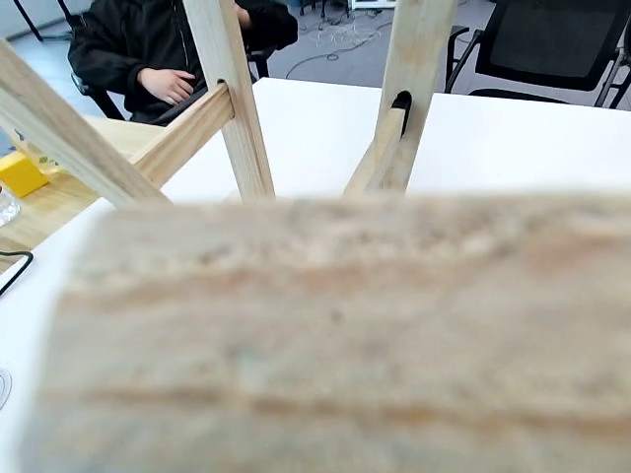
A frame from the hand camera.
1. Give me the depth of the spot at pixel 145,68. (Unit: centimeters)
85.9 cm
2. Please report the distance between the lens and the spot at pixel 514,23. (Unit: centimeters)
98.1 cm
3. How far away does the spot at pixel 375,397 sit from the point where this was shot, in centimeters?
3.7 cm
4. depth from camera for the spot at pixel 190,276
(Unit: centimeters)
4.8 cm
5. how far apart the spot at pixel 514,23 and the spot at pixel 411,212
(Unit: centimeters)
135.2 cm
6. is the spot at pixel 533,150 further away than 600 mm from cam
no
